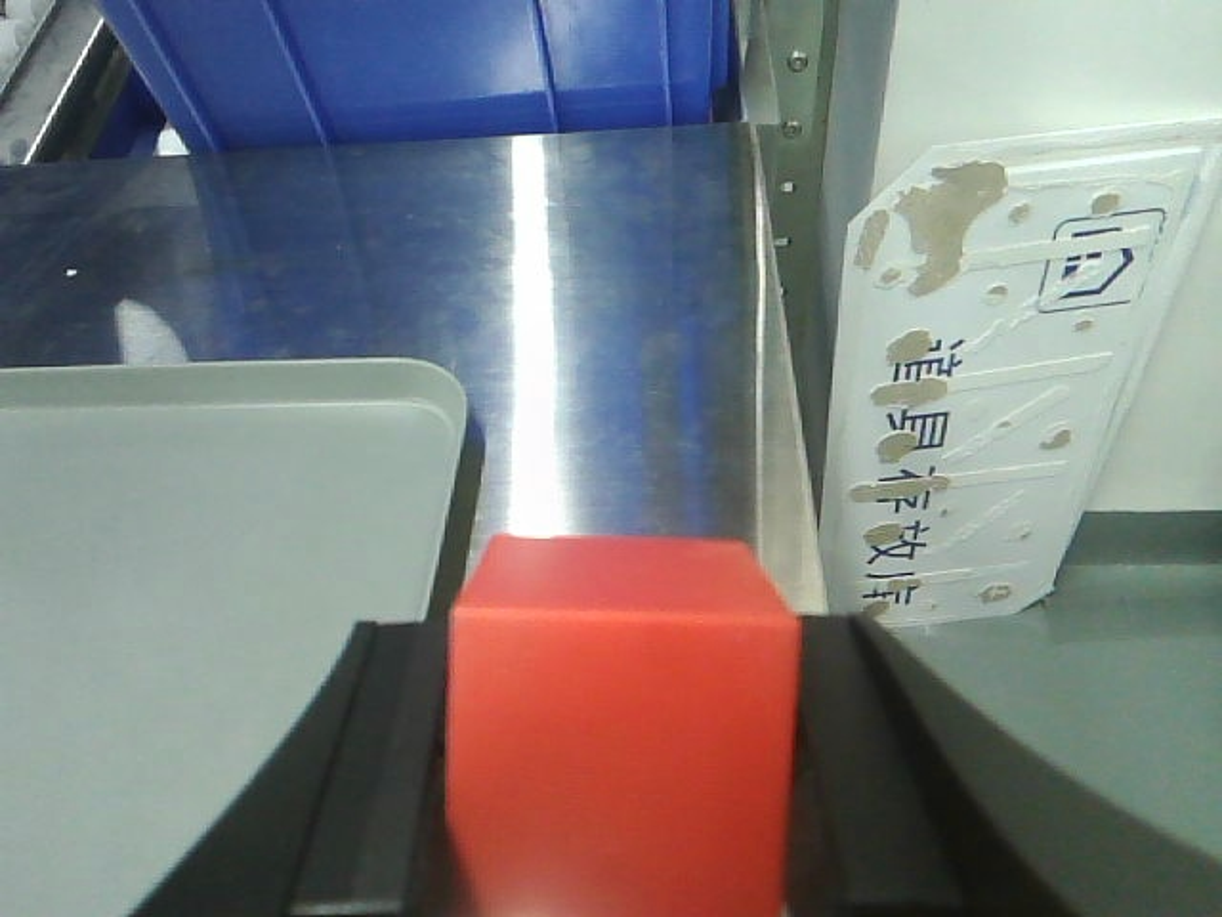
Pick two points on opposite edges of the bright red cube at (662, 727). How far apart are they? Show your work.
True span ≈ 3.3 cm
Opposite edges: (448, 725), (798, 729)
Span in the image = √((798 − 448)² + (729 − 725)²) = 350 px
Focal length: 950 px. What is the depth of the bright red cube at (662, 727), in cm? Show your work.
Distance from the camera = focal length × true span / span in the image = 950 × 3.3 / 350 = 9.0 cm
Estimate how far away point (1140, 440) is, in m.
1.019
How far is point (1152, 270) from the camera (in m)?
0.838
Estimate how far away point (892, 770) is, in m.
0.086
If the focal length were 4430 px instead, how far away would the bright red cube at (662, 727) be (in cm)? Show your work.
Distance from the camera = focal length × true span / span in the image = 4430 × 3.3 / 350 = 41.8 cm
